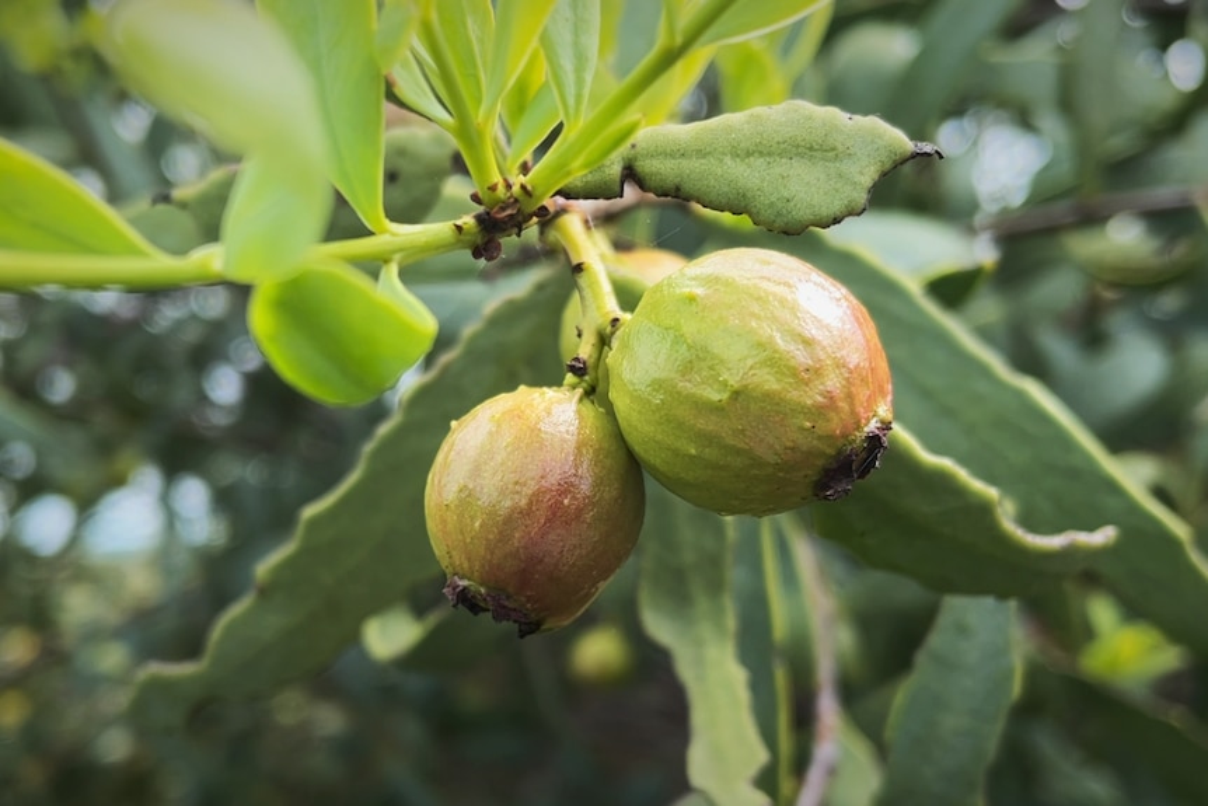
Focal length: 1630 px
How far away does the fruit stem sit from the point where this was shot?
5.5 inches
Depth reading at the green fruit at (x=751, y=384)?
4.9 inches
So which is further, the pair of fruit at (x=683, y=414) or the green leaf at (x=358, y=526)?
the green leaf
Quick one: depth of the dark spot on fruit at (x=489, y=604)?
5.2 inches
